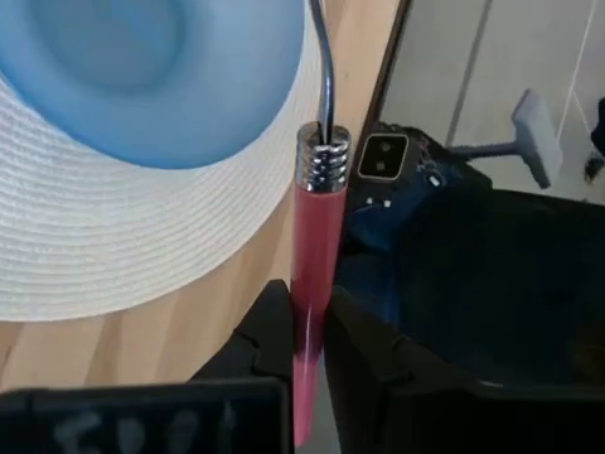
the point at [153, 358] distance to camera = 27.5cm
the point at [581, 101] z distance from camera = 338.4cm
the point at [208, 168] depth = 28.4cm
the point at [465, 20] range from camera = 204.2cm
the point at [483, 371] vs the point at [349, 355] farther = the point at [483, 371]
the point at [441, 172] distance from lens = 84.0cm
